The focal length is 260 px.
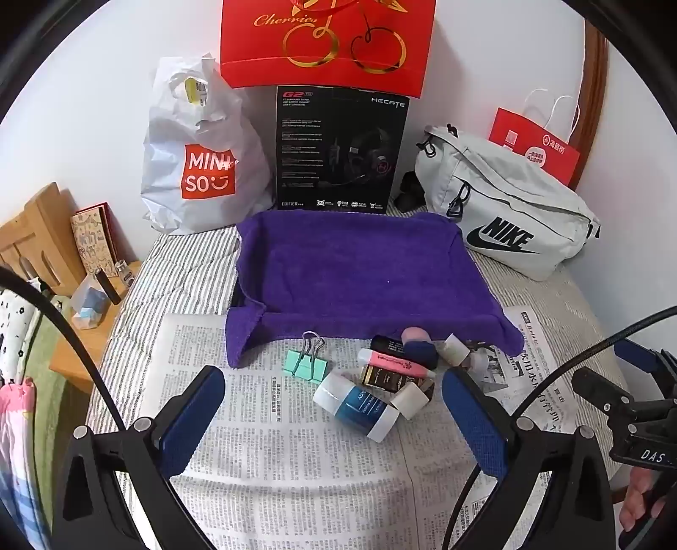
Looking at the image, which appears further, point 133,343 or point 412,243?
point 412,243

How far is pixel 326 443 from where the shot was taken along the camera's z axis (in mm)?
213

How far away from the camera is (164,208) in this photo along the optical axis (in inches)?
13.79

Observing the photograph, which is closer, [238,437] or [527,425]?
[527,425]

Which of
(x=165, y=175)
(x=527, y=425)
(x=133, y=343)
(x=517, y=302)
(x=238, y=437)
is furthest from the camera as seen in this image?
(x=517, y=302)

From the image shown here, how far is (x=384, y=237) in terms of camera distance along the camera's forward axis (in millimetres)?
415

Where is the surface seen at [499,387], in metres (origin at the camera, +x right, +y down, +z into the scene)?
(0.203, 0.115, 0.258)

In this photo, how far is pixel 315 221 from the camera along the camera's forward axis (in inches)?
15.79

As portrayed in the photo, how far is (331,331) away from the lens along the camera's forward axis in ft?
0.919

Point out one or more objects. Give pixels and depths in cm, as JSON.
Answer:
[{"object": "purple towel", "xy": [360, 271], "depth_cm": 36.3}, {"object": "white Miniso bag", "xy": [199, 161], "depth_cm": 30.4}, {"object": "black headset box", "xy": [339, 148], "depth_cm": 38.3}, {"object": "newspaper", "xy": [296, 457], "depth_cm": 20.0}, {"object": "grey Nike pouch", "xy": [508, 212], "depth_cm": 35.6}, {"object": "dark gold-lettered box", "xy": [387, 378], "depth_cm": 25.6}]

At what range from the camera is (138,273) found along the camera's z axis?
1.105 feet

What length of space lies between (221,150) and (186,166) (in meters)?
0.075

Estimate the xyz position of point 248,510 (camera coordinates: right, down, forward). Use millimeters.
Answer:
(-74, 186, 157)

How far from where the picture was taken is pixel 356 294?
0.334 m

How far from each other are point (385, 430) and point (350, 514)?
86 millimetres

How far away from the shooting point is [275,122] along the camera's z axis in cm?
36.5

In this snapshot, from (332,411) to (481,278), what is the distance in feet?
0.904

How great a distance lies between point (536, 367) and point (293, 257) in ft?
1.283
